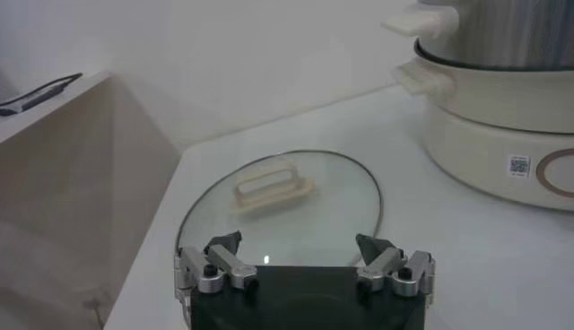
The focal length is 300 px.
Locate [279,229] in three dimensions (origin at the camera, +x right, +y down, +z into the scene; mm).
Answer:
(-12, 80, 377)

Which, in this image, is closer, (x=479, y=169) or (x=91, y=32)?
(x=479, y=169)

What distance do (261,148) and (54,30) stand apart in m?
0.447

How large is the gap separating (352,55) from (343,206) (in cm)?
35.6

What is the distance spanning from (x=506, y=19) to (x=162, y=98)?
59.2cm

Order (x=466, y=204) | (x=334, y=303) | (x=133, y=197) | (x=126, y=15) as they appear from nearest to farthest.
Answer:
(x=334, y=303) → (x=466, y=204) → (x=126, y=15) → (x=133, y=197)

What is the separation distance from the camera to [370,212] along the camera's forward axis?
35.6cm

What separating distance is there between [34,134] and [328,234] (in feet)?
2.276

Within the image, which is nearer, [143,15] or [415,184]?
[415,184]

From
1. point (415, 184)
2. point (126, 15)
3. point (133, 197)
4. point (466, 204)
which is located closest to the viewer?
point (466, 204)

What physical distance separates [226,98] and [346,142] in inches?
11.22

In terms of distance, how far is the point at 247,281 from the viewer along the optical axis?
0.482ft

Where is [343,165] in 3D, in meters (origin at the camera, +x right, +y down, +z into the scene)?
(0.082, -0.002, 0.446)

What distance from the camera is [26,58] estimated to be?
0.571 meters

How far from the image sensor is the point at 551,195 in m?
0.274

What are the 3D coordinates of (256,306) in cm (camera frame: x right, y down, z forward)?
(-1.4, 6.3, 13.3)

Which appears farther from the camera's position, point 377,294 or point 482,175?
point 482,175

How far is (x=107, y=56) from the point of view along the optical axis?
57.6 centimetres

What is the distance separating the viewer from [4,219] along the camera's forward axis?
757 mm

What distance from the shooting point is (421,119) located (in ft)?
1.601

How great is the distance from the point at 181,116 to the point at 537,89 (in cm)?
60.1

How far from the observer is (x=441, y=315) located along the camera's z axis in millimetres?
247

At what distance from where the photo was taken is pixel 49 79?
593 mm
